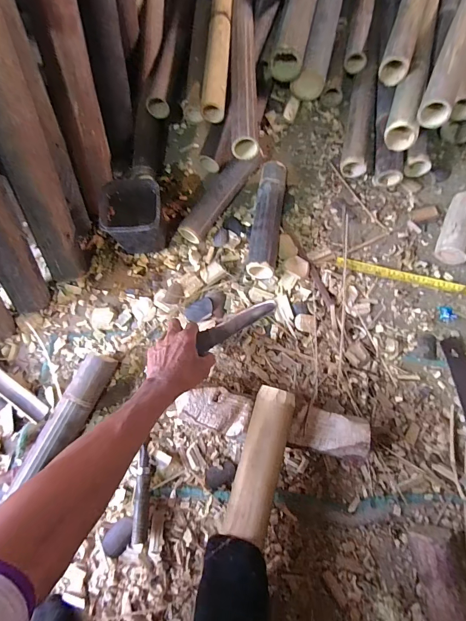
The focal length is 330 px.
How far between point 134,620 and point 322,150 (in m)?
0.97

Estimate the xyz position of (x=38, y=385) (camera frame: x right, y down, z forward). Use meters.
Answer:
(-0.376, 0.143, 0.637)

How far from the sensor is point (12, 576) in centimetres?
24.6

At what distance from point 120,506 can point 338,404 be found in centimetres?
41.7

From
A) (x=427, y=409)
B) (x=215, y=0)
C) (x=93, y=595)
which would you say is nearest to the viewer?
(x=93, y=595)

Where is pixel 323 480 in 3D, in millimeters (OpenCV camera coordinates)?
(157, 295, 592)

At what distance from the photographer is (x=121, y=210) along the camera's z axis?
648 mm

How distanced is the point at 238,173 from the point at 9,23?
438 millimetres

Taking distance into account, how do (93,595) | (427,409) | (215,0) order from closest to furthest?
(93,595) → (427,409) → (215,0)

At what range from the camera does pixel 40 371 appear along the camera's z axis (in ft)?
2.11

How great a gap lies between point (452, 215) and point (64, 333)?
2.737 ft

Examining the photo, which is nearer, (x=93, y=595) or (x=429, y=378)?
(x=93, y=595)

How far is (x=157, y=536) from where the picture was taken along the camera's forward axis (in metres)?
0.56

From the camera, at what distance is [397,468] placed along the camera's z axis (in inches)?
23.34

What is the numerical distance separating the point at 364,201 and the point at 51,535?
0.79m

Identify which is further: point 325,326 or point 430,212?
point 430,212

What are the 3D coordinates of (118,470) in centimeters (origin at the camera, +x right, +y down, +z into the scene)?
(-13.2, 18.3, 38.4)

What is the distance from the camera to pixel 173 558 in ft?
1.79

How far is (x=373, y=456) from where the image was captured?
596 millimetres

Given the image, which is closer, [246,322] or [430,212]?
[246,322]

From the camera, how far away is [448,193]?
749mm

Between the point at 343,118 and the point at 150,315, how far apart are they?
2.199ft

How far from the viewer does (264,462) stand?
507 millimetres
